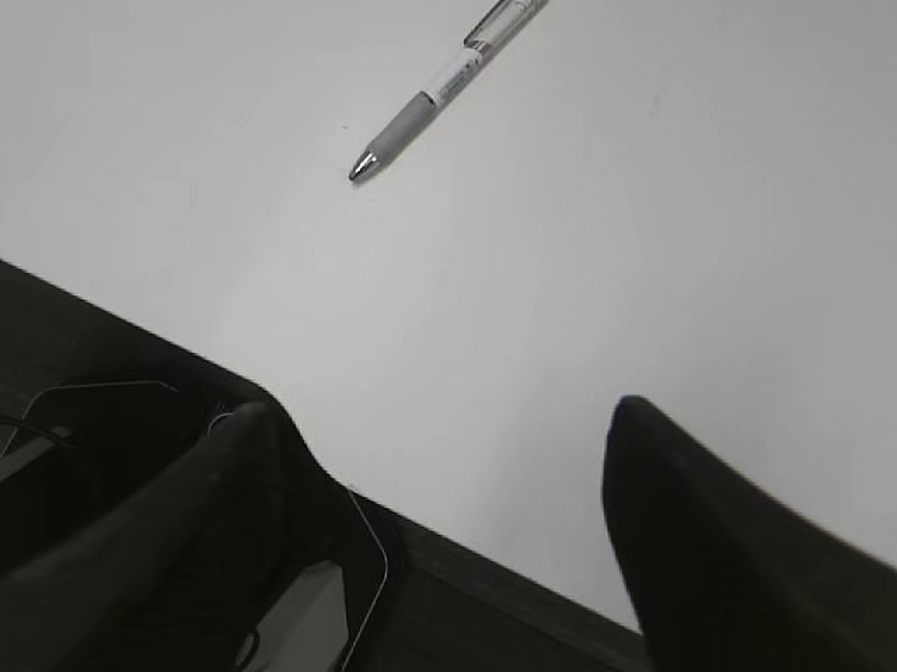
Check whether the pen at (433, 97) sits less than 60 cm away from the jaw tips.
yes
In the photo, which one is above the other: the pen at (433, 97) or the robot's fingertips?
the pen at (433, 97)
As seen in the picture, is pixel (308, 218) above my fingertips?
yes
